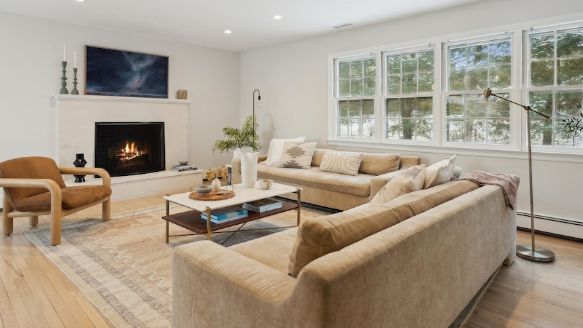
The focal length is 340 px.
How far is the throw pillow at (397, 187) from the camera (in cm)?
233.0
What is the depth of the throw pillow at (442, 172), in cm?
254.1
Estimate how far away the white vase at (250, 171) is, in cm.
367.8
